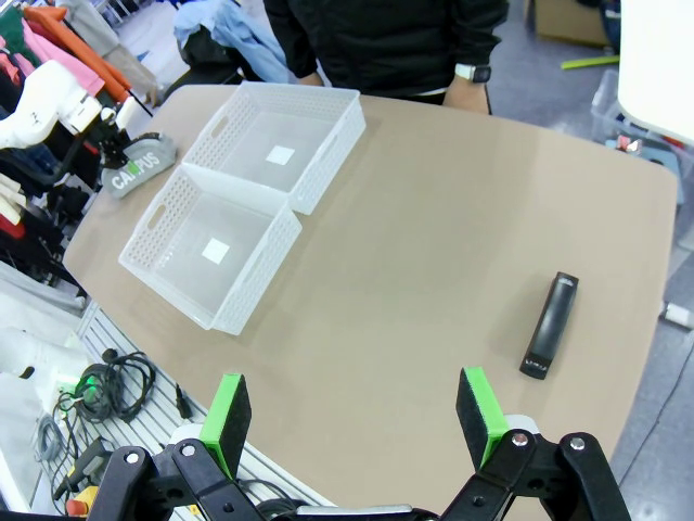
Please estimate how far the surface at (309, 391) lies from the surface at (458, 280).
A: 23.7 cm
B: 33.8 cm
-> A: 23.7 cm
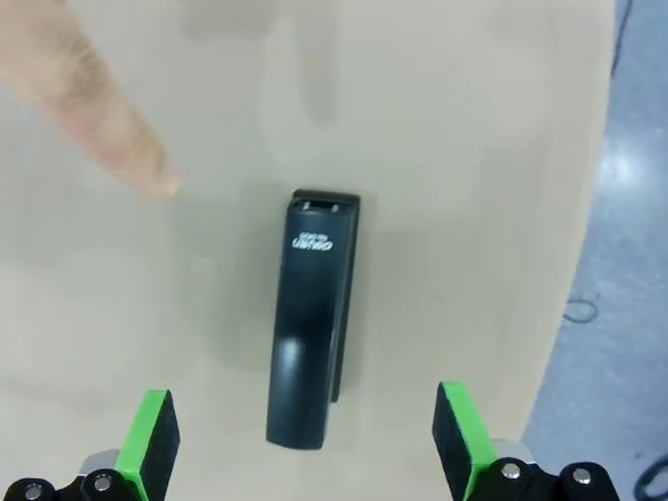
Please estimate how far the surface at (466, 139) lies from the surface at (619, 322).
A: 212.8 cm
B: 69.7 cm
C: 121.8 cm
-> C: 121.8 cm
